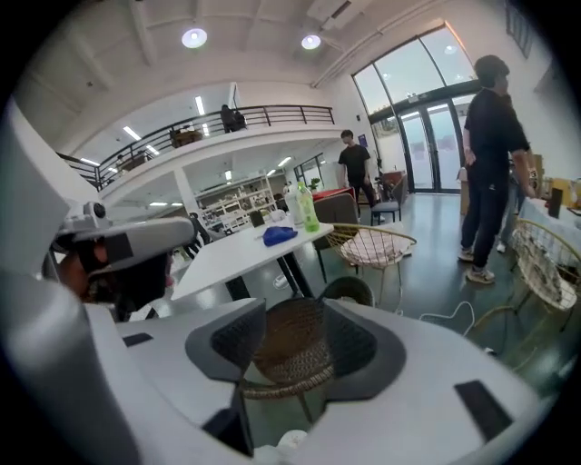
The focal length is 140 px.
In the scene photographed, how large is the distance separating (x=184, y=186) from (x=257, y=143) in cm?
209.4

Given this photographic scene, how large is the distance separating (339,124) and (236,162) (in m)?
3.75

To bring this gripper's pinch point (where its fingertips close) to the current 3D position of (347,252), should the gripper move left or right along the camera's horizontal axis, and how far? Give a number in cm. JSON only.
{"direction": "right", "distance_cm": 33.2}

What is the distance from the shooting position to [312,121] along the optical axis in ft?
12.39

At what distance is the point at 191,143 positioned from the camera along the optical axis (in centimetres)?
240.6

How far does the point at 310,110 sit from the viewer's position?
3644mm

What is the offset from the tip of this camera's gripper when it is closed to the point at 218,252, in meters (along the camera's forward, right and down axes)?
(0.614, -0.426, 0.060)

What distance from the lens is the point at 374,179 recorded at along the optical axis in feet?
11.93

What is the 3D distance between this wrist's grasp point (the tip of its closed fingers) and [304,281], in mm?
654

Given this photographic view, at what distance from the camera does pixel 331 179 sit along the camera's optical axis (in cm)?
501.9

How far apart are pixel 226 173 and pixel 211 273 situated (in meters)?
4.85

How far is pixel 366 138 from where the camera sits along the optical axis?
3511 mm

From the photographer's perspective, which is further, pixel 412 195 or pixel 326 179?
pixel 326 179

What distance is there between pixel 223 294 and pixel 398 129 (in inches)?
214.04

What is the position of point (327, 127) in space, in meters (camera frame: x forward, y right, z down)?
(3.810, 1.107, -3.469)

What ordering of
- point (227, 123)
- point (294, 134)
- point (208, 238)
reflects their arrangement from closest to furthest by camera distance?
point (208, 238), point (227, 123), point (294, 134)

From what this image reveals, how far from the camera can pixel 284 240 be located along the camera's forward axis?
577mm

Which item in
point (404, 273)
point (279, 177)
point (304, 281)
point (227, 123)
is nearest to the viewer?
point (304, 281)

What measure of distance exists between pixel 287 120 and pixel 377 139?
2.80 meters

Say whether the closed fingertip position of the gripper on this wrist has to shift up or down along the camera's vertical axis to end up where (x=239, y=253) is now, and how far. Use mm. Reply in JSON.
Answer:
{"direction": "down", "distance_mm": 46}

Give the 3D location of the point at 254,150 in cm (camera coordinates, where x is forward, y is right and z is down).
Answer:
(341.5, -109.7, -229.8)

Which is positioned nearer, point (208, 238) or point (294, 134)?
point (208, 238)

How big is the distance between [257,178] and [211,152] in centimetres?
136.0

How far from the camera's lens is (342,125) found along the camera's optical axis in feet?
12.95

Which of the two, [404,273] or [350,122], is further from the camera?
[350,122]

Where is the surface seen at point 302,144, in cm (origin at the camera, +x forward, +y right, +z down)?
(421.5, 30.6, -300.2)

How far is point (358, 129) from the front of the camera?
140.68 inches
